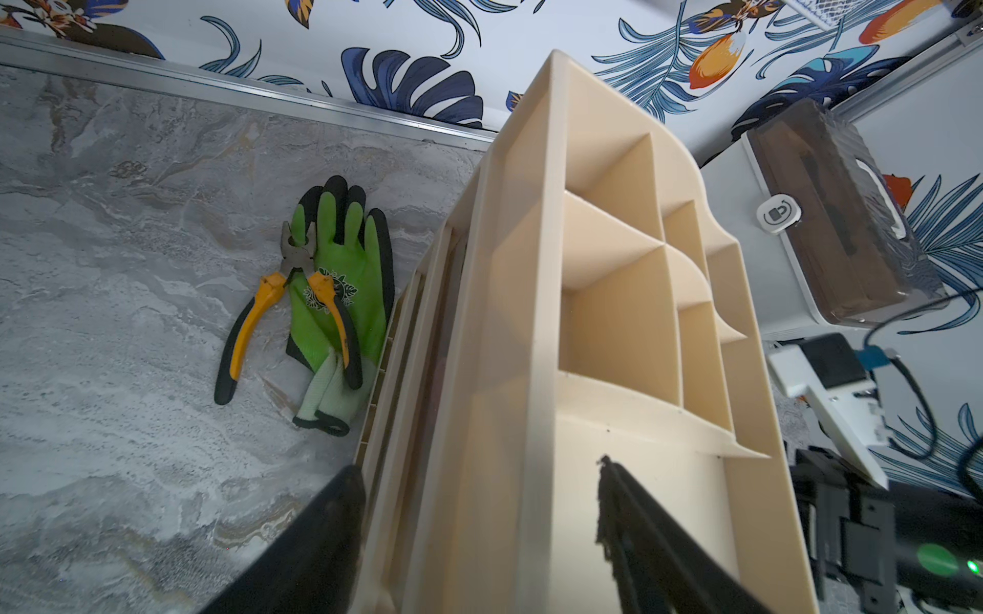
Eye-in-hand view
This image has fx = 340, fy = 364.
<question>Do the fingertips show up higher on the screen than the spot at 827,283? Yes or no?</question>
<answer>no</answer>
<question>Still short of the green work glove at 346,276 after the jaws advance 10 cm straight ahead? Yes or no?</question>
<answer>yes</answer>
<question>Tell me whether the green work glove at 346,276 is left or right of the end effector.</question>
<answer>left</answer>
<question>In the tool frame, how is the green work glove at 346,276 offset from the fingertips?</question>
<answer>left 13.6 cm; down 5.3 cm; forward 24.7 cm</answer>
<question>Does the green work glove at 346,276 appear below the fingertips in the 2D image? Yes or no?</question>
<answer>no</answer>
